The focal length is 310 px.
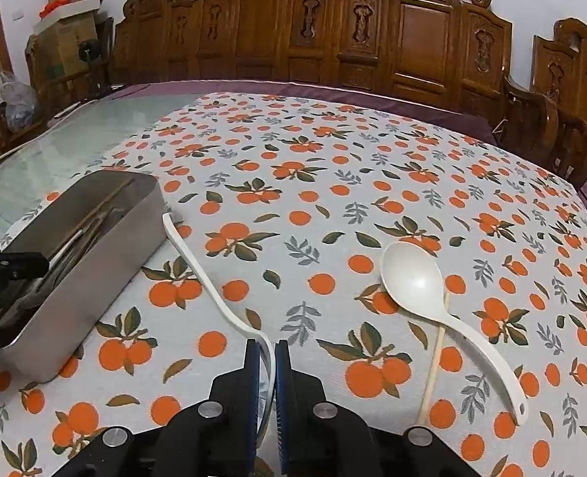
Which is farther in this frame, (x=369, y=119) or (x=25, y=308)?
(x=369, y=119)

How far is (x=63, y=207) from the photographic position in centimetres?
25.9

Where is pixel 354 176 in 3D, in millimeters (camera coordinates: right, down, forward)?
(74, -76, 360)

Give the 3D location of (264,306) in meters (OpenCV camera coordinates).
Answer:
(-0.022, 0.050, 0.220)

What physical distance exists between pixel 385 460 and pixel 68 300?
216 millimetres

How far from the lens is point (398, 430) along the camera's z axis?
0.150 m

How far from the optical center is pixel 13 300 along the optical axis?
0.664 ft

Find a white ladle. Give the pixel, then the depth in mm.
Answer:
(437, 303), 212 mm

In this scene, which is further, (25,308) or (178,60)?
(178,60)

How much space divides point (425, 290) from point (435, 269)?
0.066 feet

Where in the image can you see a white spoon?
[195, 266]

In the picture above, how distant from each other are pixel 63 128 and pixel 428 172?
910mm

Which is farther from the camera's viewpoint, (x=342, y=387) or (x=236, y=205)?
(x=236, y=205)

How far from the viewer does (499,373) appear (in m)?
0.168

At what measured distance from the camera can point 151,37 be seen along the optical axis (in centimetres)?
132.9

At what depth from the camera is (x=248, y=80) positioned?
1.209 metres

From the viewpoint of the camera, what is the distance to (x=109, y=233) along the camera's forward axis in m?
0.203

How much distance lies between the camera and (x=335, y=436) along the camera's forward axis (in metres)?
0.065

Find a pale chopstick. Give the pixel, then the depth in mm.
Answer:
(432, 377), 175 mm

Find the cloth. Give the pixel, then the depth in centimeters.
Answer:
(318, 164), 38.2 centimeters

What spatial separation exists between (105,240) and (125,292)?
0.172 ft
